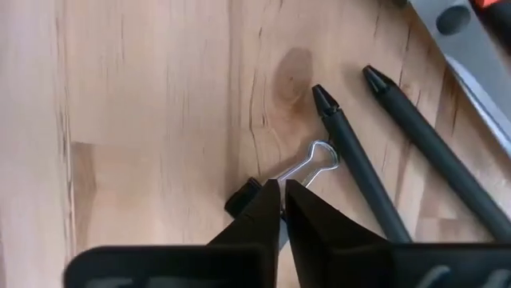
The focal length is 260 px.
Tell me how far the end effector's fingertips are from the small black binder clip located at x=239, y=196.
2.7 centimeters
